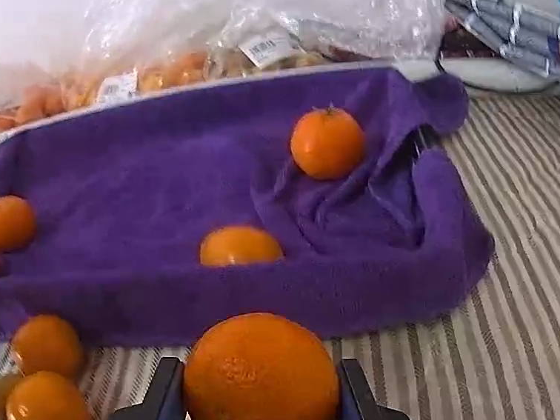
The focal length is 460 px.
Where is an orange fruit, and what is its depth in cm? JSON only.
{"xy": [261, 389], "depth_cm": 10.0}
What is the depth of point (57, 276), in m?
0.195
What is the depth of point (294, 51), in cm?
38.4
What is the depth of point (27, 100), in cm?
46.2
